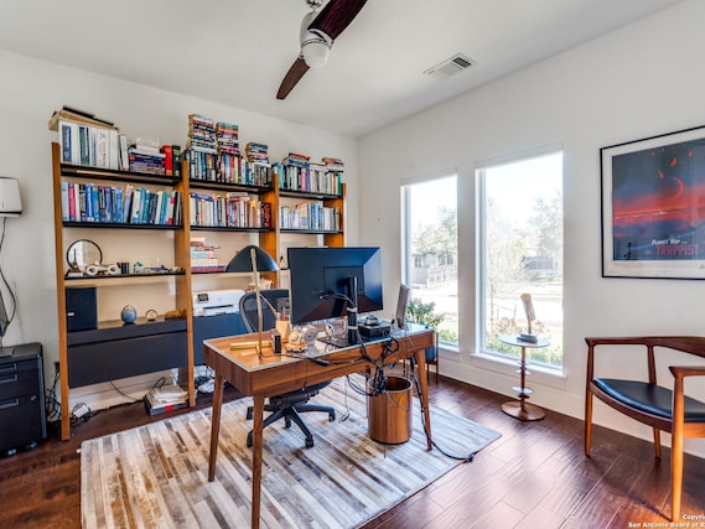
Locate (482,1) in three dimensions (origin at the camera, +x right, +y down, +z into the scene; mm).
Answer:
(781, -1588, 2083)

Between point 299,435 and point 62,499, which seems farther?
point 299,435

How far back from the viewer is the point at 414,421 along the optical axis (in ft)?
8.50

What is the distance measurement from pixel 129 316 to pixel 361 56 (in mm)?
2747

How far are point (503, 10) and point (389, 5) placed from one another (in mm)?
731

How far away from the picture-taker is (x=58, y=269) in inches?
90.3

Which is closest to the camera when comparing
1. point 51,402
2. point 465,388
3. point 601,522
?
point 601,522

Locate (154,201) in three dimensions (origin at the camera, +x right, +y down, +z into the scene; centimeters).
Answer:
(-164, -52, 273)

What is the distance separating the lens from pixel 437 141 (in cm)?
358

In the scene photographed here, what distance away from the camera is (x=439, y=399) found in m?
3.01

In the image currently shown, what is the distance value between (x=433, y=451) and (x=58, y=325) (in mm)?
2731

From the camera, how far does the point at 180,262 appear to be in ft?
9.68

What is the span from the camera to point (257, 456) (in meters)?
1.50

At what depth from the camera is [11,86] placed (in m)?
2.41

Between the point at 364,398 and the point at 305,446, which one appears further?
the point at 364,398

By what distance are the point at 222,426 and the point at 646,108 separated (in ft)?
12.1

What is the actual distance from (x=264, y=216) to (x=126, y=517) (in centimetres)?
249

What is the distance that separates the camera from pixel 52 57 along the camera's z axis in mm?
2487

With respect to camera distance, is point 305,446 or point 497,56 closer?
point 305,446

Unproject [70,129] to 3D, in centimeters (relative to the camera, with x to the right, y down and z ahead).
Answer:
(-202, -96, 233)

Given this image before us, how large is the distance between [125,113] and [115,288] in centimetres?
152

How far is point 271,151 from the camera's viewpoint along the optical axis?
12.4ft

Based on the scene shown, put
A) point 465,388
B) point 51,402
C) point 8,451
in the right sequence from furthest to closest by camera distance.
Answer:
point 465,388, point 51,402, point 8,451
